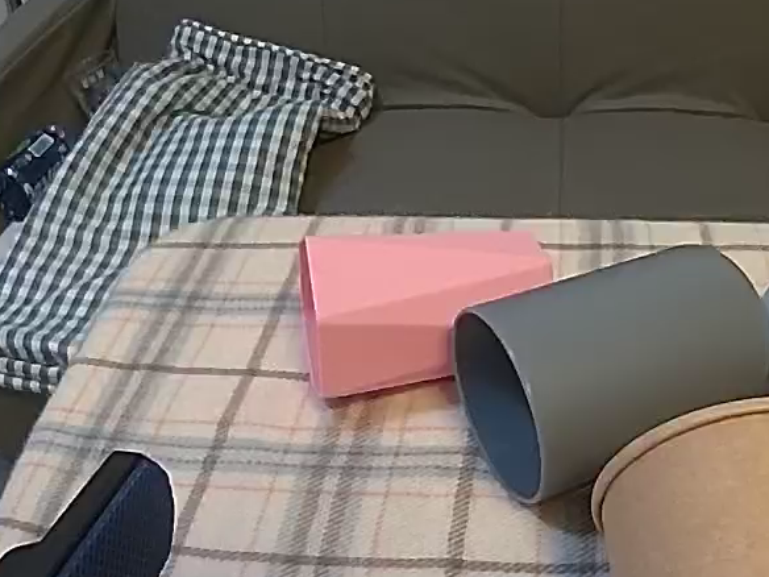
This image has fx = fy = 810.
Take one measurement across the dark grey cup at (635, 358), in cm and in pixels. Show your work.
True span ≈ 11.8 cm
Edge pixels: (468, 419), (767, 312)
Span in the image = sqrt((767 - 468)^2 + (419 - 312)^2) = 318 px
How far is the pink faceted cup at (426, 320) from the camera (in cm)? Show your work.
True span ≈ 5.8 cm
Edge pixels: (424, 233), (428, 383)
Span in the image = sqrt((428 - 424)^2 + (383 - 233)^2) = 150 px
Depth = focal length * true span / span in the image = 810 * 5.8 / 150 = 31.3 cm
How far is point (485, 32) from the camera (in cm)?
94.7
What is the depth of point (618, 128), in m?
0.938
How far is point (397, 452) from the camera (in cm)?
29.8
